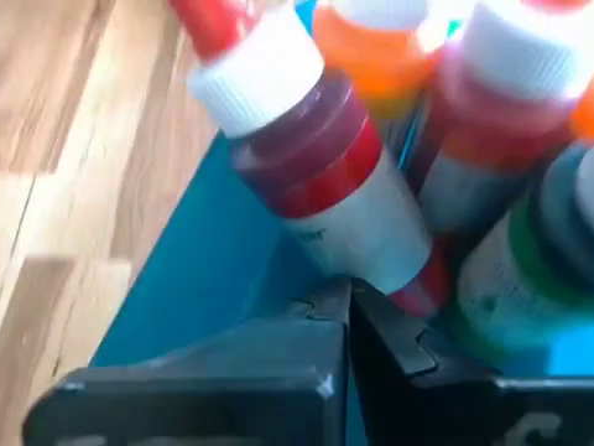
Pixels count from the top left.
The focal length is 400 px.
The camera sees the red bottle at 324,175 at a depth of 3.5 inches.
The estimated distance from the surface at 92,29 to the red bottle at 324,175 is 7.9 inches.
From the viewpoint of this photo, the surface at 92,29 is 8.7 inches away.
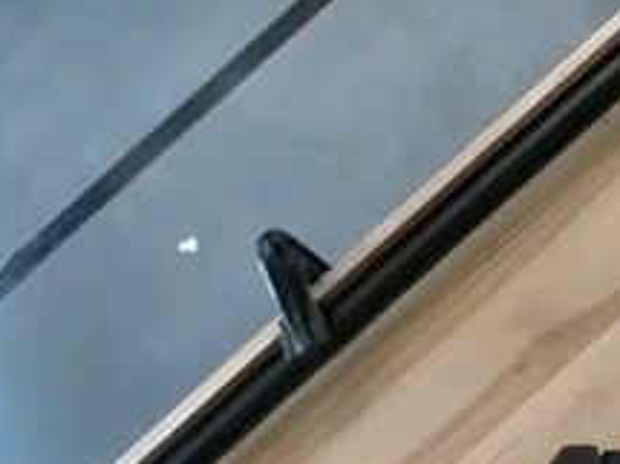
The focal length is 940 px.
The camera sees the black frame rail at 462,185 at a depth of 19.5 inches.
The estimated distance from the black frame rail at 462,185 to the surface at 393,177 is 49.6 inches.
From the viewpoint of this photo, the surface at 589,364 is 16.6 inches away.
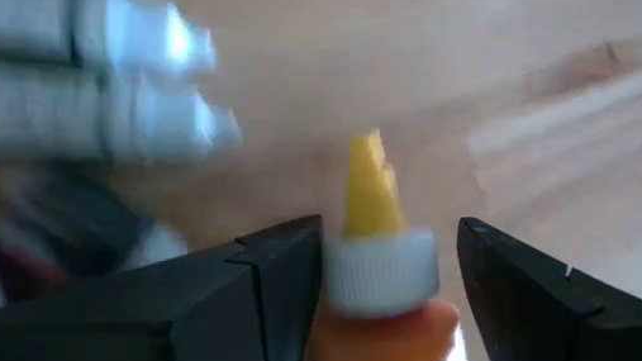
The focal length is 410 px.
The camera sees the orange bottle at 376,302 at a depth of 3.5 inches.
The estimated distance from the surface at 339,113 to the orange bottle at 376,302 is 2.2 inches.
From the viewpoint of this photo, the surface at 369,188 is 3.9 inches away.
